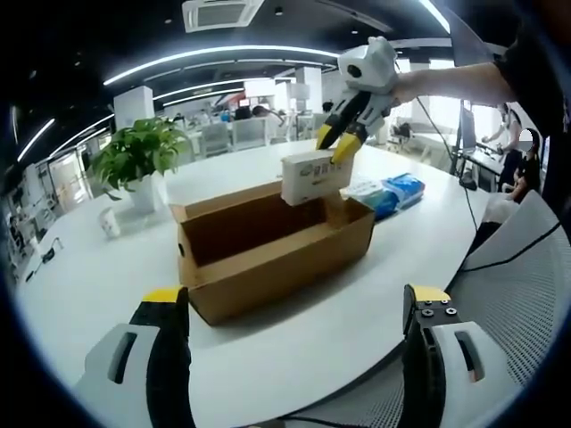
From where the picture was taken, the spot at pixel <364, 268> is about 11.5 inches away.
The estimated depth of the spot at pixel <215, 249> from the camera is 12.8 inches.
Looking through the camera, the spot at pixel <276, 142> is about 105.6 inches away.
Between the spot at pixel <276, 142> and the spot at pixel <203, 103>, the distance is 190.6 inches.
